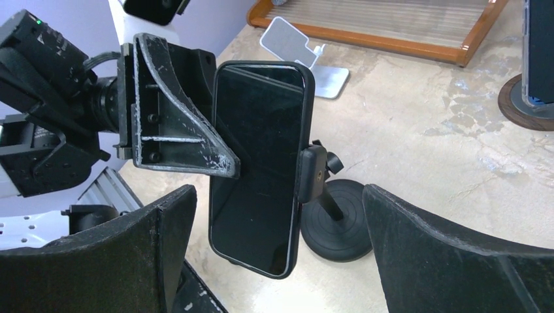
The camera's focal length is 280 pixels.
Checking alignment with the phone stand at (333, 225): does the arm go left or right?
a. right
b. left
a
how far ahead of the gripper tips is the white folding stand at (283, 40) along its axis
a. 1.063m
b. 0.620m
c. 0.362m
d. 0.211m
c
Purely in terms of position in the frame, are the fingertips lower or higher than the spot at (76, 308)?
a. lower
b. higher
b
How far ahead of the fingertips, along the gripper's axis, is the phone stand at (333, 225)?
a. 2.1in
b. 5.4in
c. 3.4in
c
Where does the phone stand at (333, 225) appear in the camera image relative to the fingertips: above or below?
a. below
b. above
a
